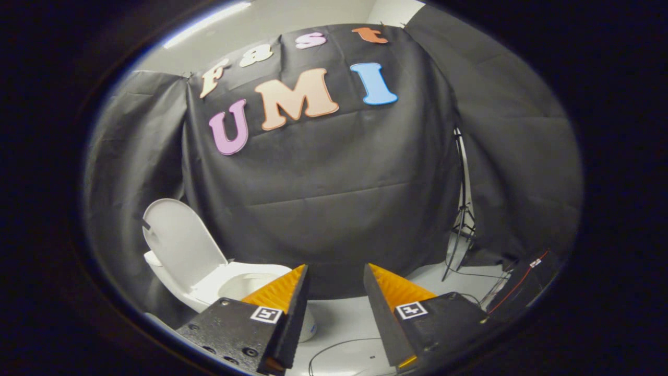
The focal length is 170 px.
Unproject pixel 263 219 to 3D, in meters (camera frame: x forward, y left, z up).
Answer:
(0.818, 0.400, -0.167)

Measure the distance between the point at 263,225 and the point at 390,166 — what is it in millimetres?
732

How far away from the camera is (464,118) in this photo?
2.356ft

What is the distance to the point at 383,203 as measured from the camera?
76.9cm

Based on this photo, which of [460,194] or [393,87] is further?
[460,194]

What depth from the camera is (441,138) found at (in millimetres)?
773

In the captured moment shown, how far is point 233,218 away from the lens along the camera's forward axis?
0.834 m

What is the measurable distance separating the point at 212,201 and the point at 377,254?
1034mm

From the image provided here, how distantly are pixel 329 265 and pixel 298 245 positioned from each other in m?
0.210

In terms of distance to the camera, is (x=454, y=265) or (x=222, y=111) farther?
(x=454, y=265)

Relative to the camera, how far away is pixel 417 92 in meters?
0.666

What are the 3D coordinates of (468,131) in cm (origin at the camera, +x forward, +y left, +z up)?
(73.7, -80.2, 42.4)

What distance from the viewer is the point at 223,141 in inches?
29.26

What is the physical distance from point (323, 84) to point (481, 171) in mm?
1073

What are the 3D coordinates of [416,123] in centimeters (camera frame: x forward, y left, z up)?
(69.8, -38.3, 38.3)

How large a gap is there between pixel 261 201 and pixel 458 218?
1.323 metres

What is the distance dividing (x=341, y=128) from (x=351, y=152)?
139 millimetres

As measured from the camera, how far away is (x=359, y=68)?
65.0 centimetres

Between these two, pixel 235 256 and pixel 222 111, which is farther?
pixel 235 256

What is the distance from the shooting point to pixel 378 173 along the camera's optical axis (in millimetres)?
744

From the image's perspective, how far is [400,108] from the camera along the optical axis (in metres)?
0.697
